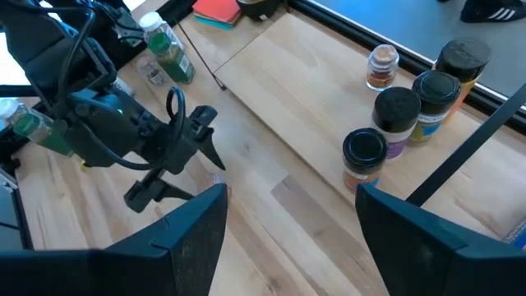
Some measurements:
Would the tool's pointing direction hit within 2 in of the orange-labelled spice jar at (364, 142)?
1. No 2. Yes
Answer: 1
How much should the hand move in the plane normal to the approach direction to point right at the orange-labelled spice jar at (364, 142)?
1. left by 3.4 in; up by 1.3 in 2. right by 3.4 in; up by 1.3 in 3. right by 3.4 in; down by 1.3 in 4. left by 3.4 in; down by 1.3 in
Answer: 3
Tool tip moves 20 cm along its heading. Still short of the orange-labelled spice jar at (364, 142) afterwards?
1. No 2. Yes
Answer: 1
